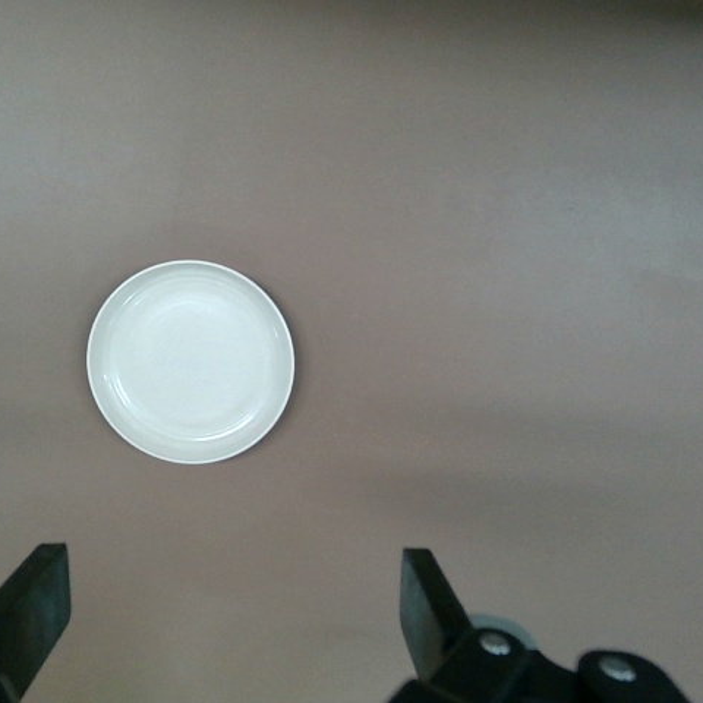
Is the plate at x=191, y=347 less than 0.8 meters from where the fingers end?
yes
